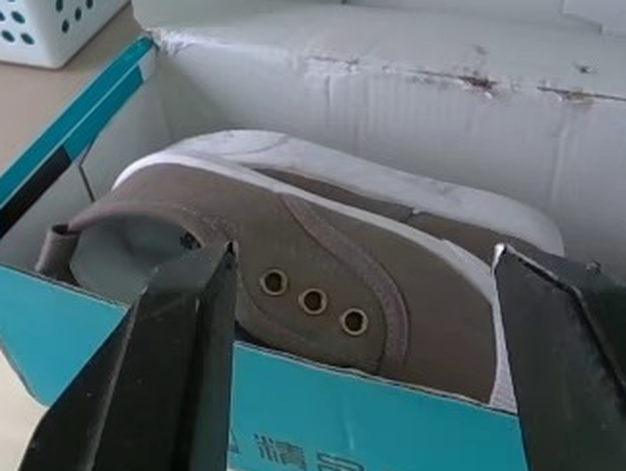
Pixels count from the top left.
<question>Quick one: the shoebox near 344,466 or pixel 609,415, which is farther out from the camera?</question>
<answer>shoebox near 344,466</answer>
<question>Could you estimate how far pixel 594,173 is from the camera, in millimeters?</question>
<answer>257</answer>
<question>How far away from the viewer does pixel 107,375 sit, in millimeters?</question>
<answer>70</answer>
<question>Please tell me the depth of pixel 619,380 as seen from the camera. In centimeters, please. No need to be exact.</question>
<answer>7</answer>
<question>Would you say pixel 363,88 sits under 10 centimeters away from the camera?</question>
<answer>no</answer>
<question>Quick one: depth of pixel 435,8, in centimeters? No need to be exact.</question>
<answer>34</answer>
